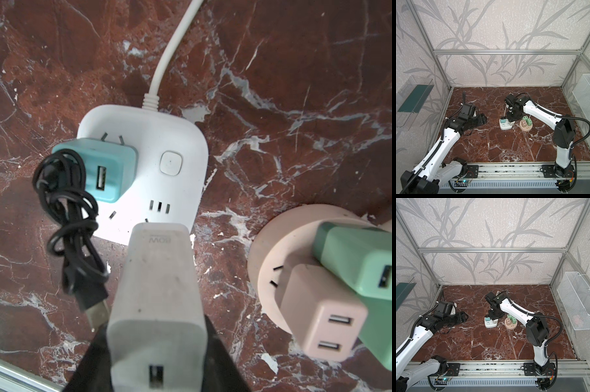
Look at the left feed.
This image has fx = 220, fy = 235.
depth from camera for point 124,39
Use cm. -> Roughly 16.0 centimetres.
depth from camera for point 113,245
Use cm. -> Roughly 20.3 centimetres.
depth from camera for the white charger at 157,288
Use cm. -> Roughly 7.5 centimetres.
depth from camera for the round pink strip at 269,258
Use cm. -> Roughly 18.1 centimetres.
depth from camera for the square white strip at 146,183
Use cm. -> Roughly 16.1 centimetres.
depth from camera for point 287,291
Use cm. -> Roughly 17.0 centimetres.
